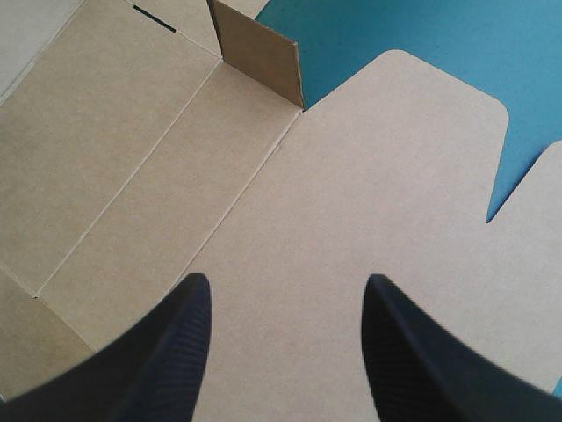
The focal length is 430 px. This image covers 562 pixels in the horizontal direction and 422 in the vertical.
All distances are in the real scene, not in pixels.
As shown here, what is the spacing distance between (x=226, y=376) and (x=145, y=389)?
30.8 centimetres

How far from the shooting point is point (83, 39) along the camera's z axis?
1.481ft

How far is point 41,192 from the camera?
0.416 meters

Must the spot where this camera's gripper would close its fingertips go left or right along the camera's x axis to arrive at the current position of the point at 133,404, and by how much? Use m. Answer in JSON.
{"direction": "left", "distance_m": 0.023}

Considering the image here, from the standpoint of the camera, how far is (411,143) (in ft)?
1.245

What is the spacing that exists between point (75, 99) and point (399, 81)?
0.314 meters

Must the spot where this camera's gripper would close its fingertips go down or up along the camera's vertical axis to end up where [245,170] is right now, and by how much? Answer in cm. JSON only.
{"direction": "up", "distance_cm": 5.0}

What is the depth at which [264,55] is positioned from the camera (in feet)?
1.200

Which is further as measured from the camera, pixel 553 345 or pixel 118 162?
pixel 118 162

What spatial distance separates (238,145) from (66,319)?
0.215 meters

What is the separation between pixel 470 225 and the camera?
357 mm

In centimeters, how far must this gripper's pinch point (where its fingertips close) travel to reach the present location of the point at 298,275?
24.6

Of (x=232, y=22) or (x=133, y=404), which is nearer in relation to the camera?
(x=133, y=404)

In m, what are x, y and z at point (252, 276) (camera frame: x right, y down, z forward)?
(-0.024, 0.073, 0.370)

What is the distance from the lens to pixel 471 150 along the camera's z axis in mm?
371

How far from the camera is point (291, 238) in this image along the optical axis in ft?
1.225

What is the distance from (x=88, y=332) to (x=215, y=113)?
224mm

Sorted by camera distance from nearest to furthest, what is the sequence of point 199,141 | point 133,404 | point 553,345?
point 133,404 < point 553,345 < point 199,141

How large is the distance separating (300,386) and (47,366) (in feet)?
0.713

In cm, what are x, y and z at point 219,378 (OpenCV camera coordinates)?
(-4.9, 15.2, 35.3)

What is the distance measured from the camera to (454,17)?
40.2 centimetres

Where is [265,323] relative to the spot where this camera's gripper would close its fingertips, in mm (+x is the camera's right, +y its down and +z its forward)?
(-13, 77, 237)

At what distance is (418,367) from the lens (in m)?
0.078

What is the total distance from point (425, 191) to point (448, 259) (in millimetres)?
59

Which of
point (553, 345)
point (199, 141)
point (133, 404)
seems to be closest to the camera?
point (133, 404)

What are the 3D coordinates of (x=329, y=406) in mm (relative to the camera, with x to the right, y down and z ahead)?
(38, 166, 337)
